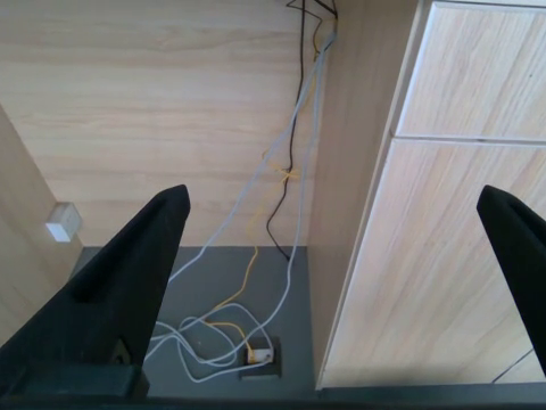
In this image, the depth of the cabinet fronts at [435, 237] is roughly 48.1 cm.
The distance from the camera to the spot at [349, 97] is 56.6 cm.
The camera sees the spot at [511, 27] at a depth of 29.7 cm.
Relative to the camera, the spot at [141, 76] sits at a depth of 85.4 cm.
Of the two, the spot at [372, 325] and the spot at [248, 85], the farther is the spot at [248, 85].
In camera coordinates, the spot at [437, 134] has a depth of 37.1 cm.
Relative to the camera, the spot at [131, 105] sits at a depth of 90.2 cm.
